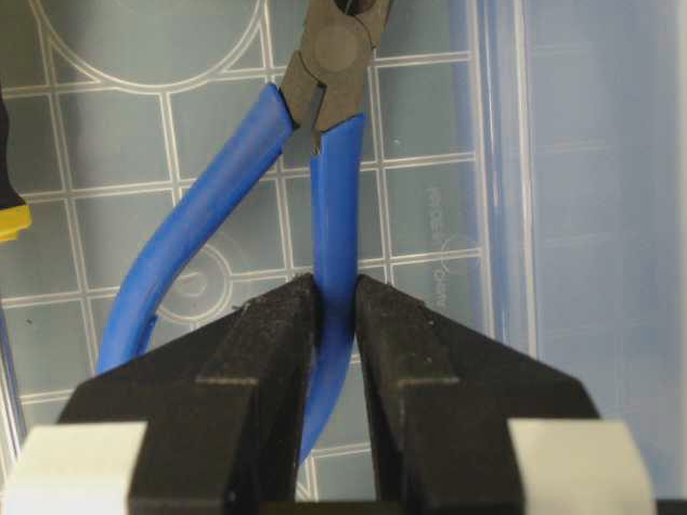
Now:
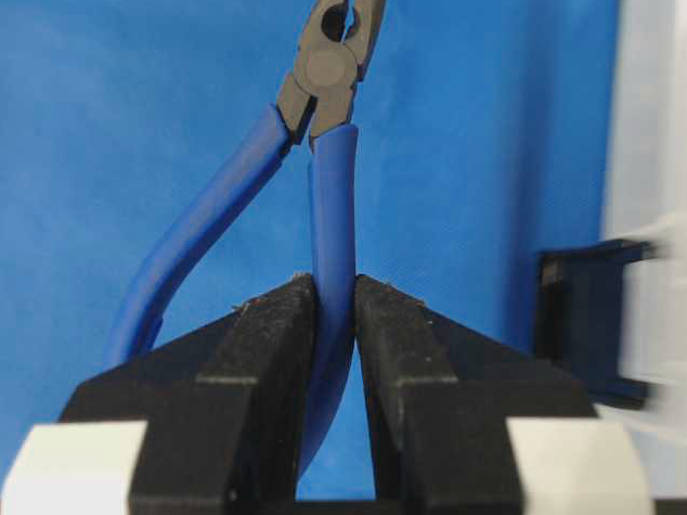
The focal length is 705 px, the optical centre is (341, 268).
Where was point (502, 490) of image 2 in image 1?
on the gripper
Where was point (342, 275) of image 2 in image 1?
moved
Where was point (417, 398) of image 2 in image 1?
on the gripper
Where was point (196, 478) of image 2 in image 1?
on the gripper
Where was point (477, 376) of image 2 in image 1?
on the gripper
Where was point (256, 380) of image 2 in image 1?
on the gripper
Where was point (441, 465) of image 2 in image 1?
on the gripper
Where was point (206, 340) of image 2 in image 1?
on the gripper
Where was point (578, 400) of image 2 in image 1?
on the gripper
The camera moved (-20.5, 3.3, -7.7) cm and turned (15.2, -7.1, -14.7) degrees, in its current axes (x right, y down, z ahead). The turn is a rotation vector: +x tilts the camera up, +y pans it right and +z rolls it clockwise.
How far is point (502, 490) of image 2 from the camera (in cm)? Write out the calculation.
Match in image 1: it moves with the camera, so can't triangulate
Estimated depth: about 7.6 cm
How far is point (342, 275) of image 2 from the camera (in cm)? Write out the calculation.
Match in image 1: it moved, so can't triangulate
Estimated depth: about 13.7 cm
